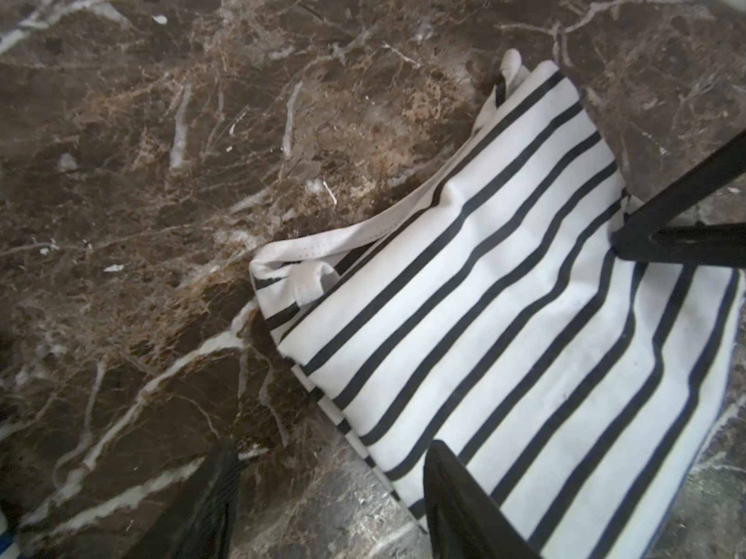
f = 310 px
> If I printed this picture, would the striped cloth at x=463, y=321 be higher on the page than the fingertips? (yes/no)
Yes.
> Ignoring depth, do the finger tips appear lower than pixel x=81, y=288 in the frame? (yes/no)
Yes.
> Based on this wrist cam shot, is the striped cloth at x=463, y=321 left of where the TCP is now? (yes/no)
No.
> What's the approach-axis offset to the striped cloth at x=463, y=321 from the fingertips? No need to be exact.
0.06 metres.
